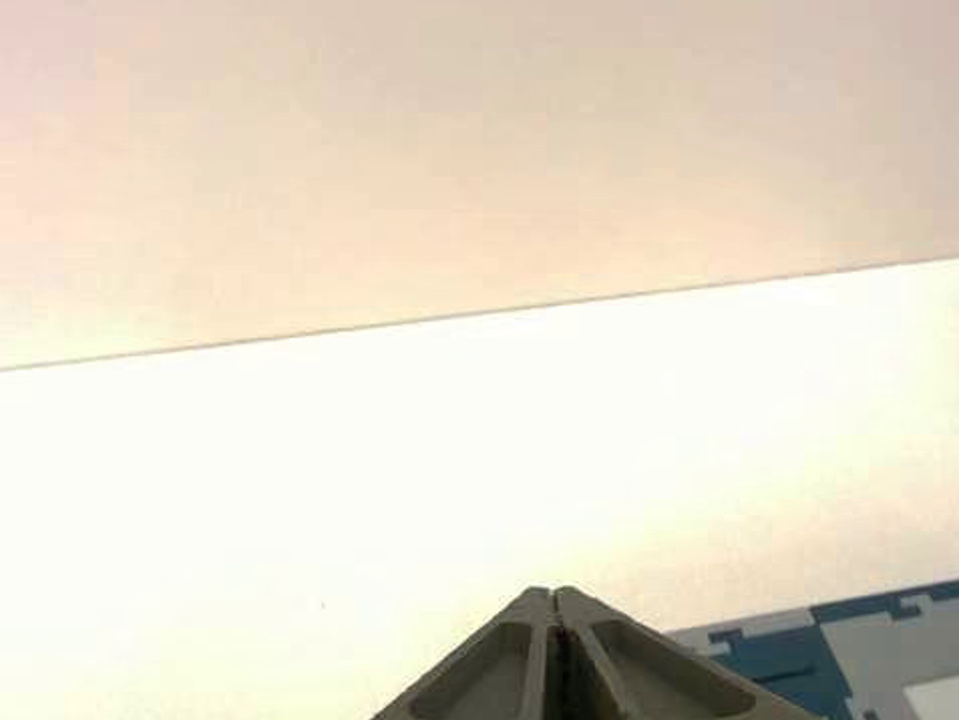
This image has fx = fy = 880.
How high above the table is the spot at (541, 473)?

0 mm

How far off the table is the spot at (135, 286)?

56 mm

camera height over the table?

439 mm

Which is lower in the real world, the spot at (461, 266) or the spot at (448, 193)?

the spot at (461, 266)

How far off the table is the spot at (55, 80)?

197 mm

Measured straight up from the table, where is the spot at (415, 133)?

147 mm

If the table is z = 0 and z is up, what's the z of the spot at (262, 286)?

44 mm

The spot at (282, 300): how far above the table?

31 mm

